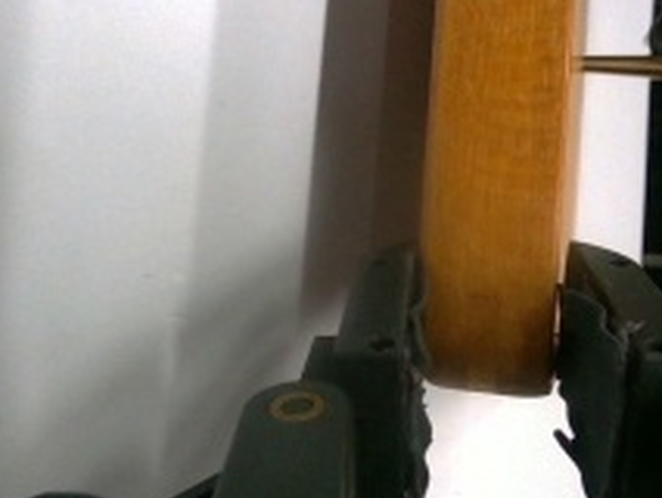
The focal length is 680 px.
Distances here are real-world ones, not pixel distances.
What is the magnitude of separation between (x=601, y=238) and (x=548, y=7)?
10.76 inches

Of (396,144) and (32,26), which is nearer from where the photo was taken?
(32,26)

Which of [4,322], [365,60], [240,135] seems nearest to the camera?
[4,322]

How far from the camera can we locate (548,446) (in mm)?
262

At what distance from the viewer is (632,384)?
69mm

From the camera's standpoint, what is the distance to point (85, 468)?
0.085 m

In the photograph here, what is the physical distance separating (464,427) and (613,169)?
232 mm

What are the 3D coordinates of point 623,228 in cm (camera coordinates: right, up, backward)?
(17.8, 1.3, -39.3)

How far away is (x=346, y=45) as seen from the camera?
129 mm

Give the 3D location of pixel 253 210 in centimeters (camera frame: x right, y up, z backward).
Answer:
(-1.2, 0.6, -10.9)

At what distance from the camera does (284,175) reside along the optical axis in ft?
0.377

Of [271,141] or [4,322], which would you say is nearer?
[4,322]

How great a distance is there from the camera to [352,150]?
13.3 centimetres

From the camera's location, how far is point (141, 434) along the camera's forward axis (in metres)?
0.092

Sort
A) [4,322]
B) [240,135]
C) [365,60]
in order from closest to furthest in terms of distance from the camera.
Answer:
[4,322] → [240,135] → [365,60]

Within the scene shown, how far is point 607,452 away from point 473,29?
0.060 metres

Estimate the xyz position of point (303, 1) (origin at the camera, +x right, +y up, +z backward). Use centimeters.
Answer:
(-0.4, 4.2, -11.8)

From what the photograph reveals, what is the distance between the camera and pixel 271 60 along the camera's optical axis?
11.2cm

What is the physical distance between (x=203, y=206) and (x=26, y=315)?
0.097 ft

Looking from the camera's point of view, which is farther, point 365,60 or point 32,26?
point 365,60

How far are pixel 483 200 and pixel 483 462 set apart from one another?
0.130 metres

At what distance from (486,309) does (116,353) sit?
1.90 inches

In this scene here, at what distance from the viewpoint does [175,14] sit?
3.74 inches
